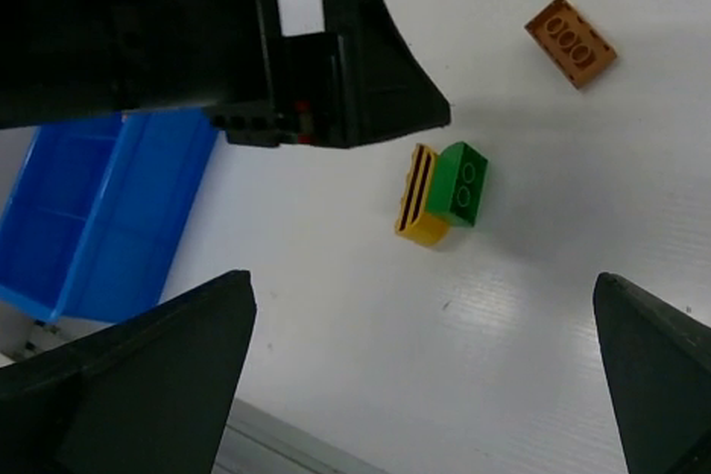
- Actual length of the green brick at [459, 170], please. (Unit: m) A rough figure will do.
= 0.05
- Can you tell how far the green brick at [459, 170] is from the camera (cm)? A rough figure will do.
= 37
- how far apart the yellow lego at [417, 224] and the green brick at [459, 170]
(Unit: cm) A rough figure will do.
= 4
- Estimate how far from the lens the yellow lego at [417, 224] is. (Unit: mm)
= 375
